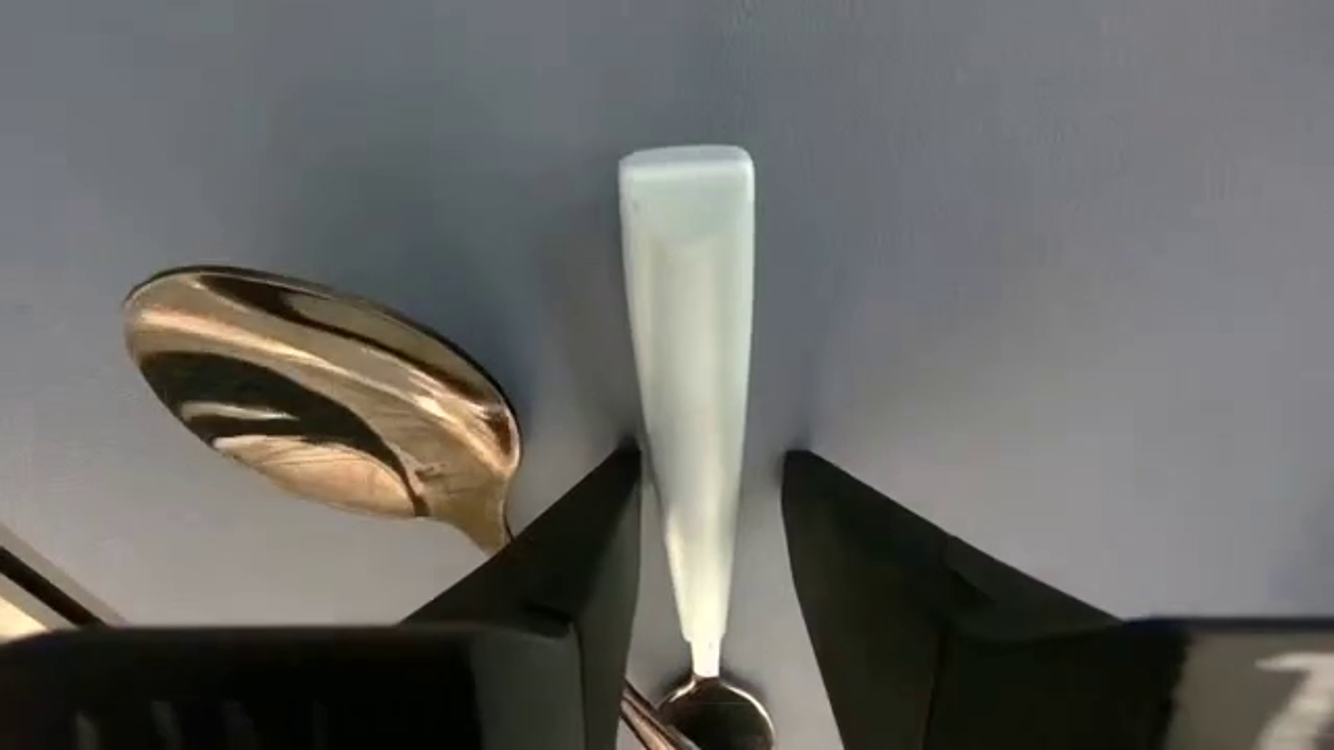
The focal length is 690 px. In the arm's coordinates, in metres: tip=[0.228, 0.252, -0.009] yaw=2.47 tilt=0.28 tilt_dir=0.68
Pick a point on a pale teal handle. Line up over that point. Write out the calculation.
Pale teal handle: pixel (693, 519)
Where the gripper would land: (730, 494)
Gap right in the image: about -0.006 m
Gap up in the image: about 0.001 m
Image right, in the arm's axes = (cos(yaw), sin(yaw)) = (cos(2.47), sin(2.47)) = (-0.783, 0.622)
Image up, in the arm's axes = (-sin(yaw), cos(yaw)) = (-0.622, -0.783)
Move = gap right * image right + gap up * image up = -0.006 * (-0.783, 0.622) + 0.001 * (-0.622, -0.783) = (0.004, -0.005) m
Target = tip + move = (0.228, 0.252) + (0.004, -0.005) = (0.232, 0.247) m
Length of the move = sqrt(0.004^2 + (-0.005)^2) = 0.006 m
Lined up to begin with (within 0.02 m)? 0.006 < 0.02, so yes
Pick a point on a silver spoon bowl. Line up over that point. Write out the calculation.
Silver spoon bowl: pixel (313, 396)
Where the gripper would land: (730, 494)
Gap right in the image: about -0.056 m
Gap up in the image: about 0.024 m
Image right, in the arm's axes = (cos(yaw), sin(yaw)) = (cos(2.47), sin(2.47)) = (-0.783, 0.622)
Image up, in the arm's axes = (-sin(yaw), cos(yaw)) = (-0.622, -0.783)
Move = gap right * image right + gap up * image up = -0.056 * (-0.783, 0.622) + 0.024 * (-0.622, -0.783) = (0.029, -0.054) m
Target = tip + move = (0.228, 0.252) + (0.029, -0.054) = (0.257, 0.198) m
Length of the move = sqrt(0.029^2 + (-0.054)^2) = 0.061 m
Lined up to begin with (within 0.02 m)? 0.061 >= 0.02, so no
